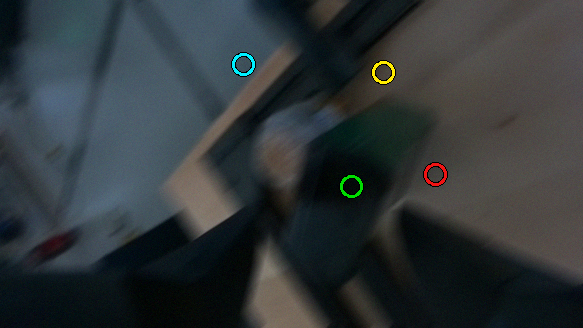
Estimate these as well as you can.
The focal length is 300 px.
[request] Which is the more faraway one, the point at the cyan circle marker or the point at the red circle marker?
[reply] the point at the cyan circle marker
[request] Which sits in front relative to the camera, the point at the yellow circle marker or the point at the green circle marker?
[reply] the point at the green circle marker
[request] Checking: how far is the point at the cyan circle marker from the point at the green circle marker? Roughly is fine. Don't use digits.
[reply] one hundred twenty-eight centimetres
